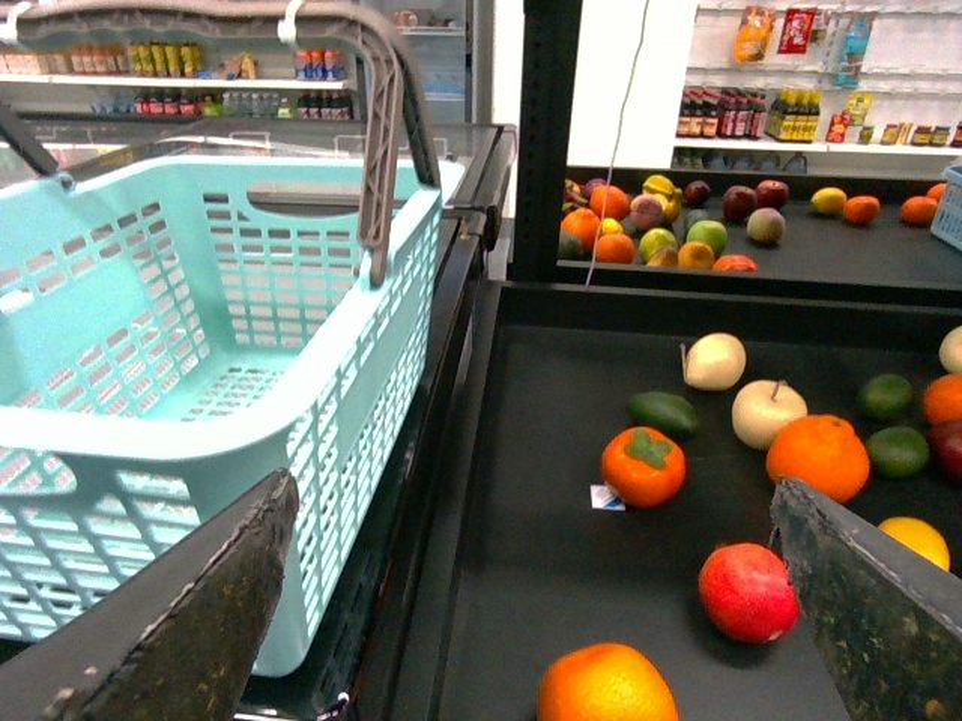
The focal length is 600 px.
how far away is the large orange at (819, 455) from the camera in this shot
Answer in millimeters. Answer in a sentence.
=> The z-distance from the camera to the large orange at (819, 455) is 618 millimeters.
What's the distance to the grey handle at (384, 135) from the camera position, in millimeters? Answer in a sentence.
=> From the lens, the grey handle at (384, 135) is about 255 millimeters away.
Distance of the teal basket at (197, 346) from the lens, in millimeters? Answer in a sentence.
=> The teal basket at (197, 346) appears at a camera distance of 518 millimeters.
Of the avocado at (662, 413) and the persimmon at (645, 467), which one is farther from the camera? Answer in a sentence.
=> Of the persimmon at (645, 467) and the avocado at (662, 413), the more distant from the viewpoint is the avocado.
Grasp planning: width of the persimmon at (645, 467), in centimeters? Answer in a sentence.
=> The estimated width of the persimmon at (645, 467) is 8.6 centimeters.
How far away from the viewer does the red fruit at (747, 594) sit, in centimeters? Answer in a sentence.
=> The z-distance from the camera to the red fruit at (747, 594) is 48.5 centimeters.
